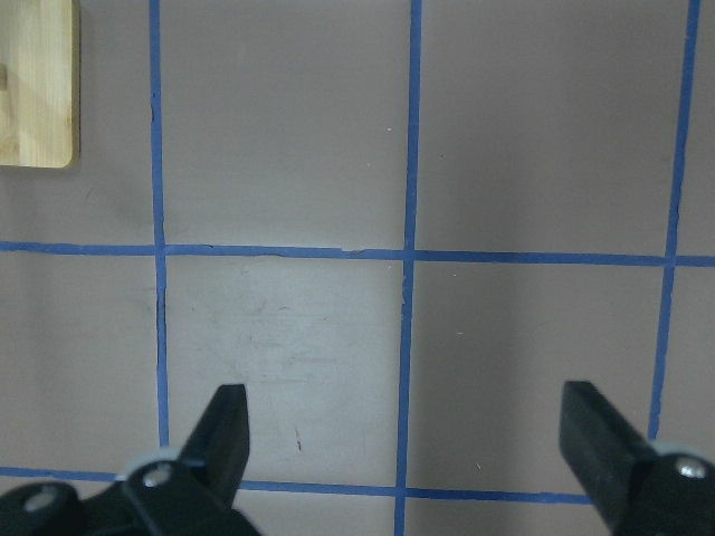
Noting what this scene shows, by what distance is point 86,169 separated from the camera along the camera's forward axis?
49.6 centimetres

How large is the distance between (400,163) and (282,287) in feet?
0.53

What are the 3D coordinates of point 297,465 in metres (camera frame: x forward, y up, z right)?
(0.525, -0.201, -0.069)

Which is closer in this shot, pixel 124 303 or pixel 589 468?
pixel 589 468

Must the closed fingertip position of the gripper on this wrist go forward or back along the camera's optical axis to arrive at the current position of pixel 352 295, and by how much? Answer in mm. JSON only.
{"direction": "forward", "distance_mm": 340}

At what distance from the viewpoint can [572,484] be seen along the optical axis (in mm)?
513

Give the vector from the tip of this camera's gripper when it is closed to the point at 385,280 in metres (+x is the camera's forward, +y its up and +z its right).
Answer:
(0.337, 0.024, 0.007)

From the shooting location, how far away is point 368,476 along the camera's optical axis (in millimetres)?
523

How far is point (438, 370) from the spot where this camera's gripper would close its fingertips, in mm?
356

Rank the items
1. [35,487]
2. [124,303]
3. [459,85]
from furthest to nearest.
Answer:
[124,303]
[459,85]
[35,487]

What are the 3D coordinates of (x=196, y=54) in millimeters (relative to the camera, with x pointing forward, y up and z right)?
(477, 194, -156)

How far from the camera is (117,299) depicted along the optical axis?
51.1 centimetres

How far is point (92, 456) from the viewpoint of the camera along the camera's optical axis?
1.751 ft

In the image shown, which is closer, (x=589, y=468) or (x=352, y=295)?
(x=589, y=468)

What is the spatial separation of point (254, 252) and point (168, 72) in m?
0.18

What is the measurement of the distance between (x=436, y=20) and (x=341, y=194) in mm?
176

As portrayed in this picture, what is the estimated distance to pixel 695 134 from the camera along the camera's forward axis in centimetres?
46.5

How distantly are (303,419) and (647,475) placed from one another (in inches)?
17.55

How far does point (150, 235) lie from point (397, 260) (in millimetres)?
238

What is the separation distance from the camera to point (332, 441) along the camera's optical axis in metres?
0.52

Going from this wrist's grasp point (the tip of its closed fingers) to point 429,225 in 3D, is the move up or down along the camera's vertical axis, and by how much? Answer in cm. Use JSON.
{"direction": "up", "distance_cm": 7.7}

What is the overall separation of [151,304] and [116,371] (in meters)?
0.08

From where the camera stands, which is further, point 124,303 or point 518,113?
point 124,303

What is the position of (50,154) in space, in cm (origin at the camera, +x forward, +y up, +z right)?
(48.8, 10.4, -29.6)

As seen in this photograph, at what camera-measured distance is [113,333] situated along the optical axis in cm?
51.6

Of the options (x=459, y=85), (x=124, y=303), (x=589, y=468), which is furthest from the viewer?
(x=124, y=303)

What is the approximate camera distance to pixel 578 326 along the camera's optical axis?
493 mm
